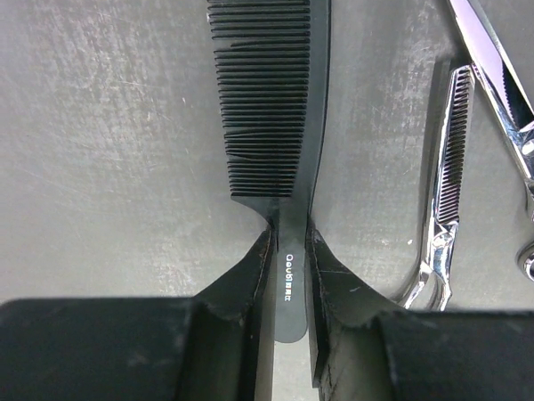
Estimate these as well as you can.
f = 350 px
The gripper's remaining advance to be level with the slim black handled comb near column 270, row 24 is 0.023m.
